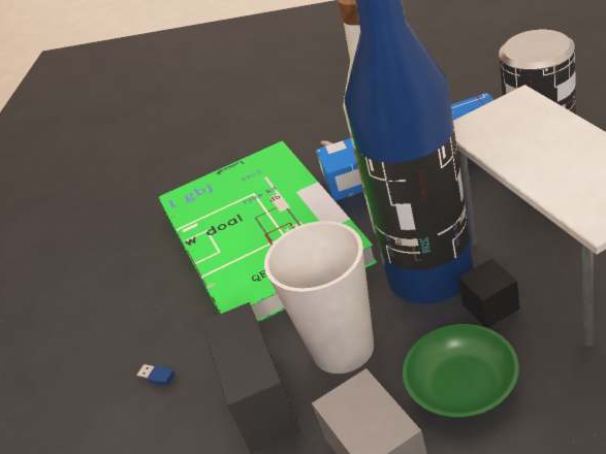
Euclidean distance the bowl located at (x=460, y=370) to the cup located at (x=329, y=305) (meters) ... 0.118
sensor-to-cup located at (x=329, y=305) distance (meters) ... 0.558
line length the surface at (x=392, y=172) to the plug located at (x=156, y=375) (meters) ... 0.264
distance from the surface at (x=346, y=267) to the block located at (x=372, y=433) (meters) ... 0.143
